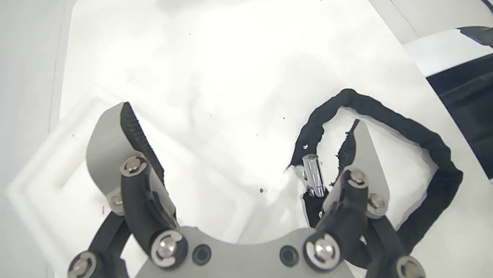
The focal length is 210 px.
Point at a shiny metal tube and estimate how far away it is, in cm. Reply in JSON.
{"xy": [313, 174], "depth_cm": 24.4}
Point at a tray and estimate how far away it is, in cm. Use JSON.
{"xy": [47, 176], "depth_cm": 27.3}
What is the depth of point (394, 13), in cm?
112.2
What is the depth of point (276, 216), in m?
0.256
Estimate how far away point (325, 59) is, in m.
0.337
